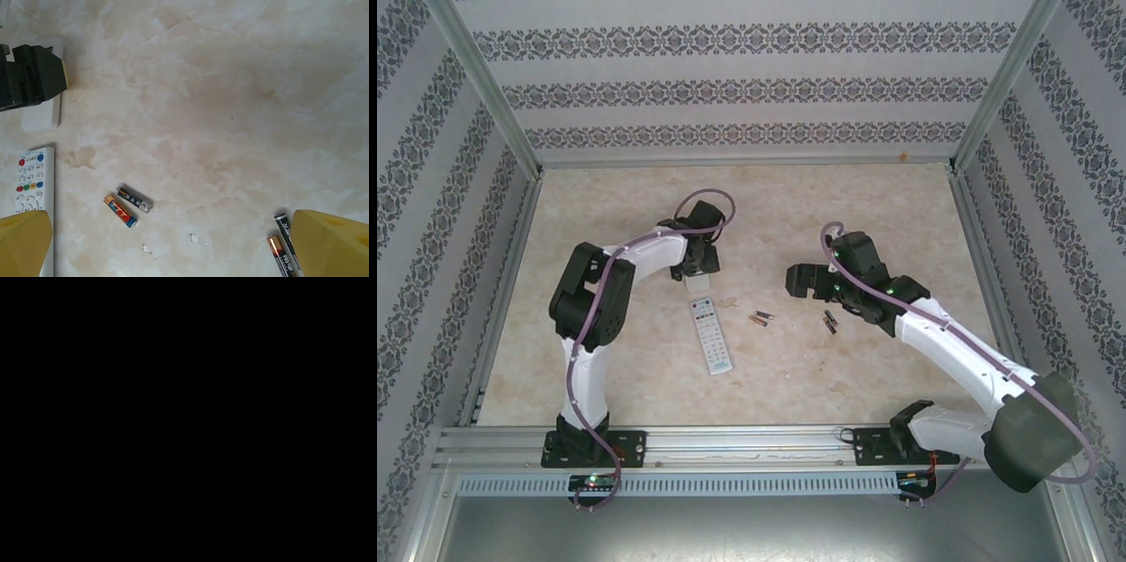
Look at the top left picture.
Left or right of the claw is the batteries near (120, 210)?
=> left
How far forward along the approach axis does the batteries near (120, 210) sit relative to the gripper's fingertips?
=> 0.124 m
